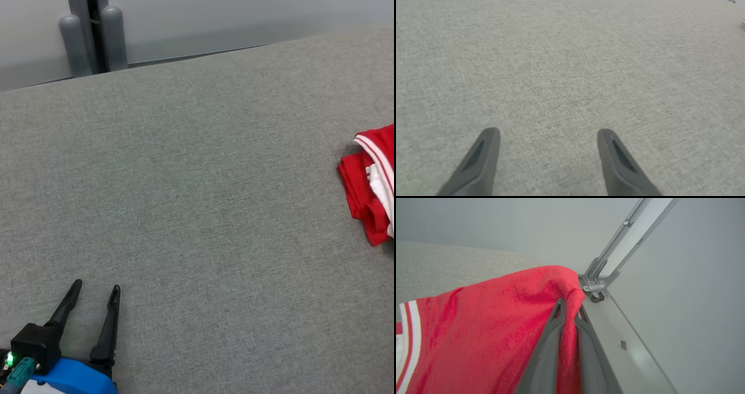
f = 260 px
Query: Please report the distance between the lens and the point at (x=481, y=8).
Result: Its depth is about 21.1 cm.
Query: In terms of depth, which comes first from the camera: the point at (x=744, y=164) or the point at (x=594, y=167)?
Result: The point at (x=594, y=167), I think.
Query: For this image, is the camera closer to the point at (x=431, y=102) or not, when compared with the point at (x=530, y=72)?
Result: Yes
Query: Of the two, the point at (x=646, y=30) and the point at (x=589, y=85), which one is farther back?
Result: The point at (x=646, y=30) is the farther one.
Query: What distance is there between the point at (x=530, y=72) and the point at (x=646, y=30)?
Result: It comes to 13.3 cm.
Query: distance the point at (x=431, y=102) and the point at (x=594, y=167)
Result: Around 8.5 cm.
